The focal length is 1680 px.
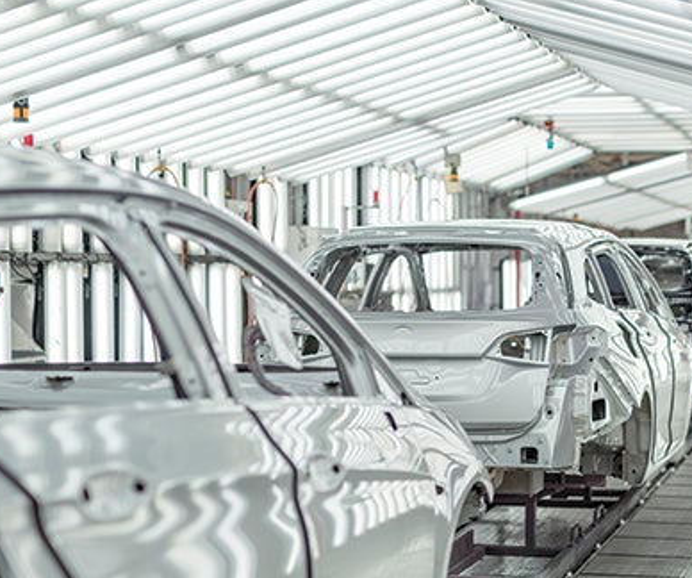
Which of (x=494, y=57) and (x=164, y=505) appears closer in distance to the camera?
(x=164, y=505)

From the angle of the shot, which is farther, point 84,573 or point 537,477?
point 537,477

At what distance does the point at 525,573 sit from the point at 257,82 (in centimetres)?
1105

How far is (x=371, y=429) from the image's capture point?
161 inches

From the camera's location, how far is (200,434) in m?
3.08

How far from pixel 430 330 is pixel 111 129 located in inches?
419

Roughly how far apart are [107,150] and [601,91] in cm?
1110

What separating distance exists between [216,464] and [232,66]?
15.3 m

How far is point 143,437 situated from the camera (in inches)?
113

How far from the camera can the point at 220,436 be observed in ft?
10.4

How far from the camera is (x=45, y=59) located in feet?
50.3

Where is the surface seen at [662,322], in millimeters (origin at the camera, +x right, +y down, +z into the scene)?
(2070, 217, 11085)

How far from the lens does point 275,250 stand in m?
3.96

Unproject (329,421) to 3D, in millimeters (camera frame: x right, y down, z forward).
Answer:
(-38, 300, 3793)

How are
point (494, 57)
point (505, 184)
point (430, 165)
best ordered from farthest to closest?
point (505, 184), point (430, 165), point (494, 57)

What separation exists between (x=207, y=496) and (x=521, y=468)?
17.4ft

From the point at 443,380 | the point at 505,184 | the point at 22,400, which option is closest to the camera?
the point at 22,400

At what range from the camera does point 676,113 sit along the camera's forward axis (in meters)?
30.1

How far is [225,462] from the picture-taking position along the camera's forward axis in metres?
3.12

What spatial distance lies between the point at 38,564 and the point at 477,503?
10.2 feet

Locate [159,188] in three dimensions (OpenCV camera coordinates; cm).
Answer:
(-39, -21, 348)

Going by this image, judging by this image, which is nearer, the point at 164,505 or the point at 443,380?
the point at 164,505

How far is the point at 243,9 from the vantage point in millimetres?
15784
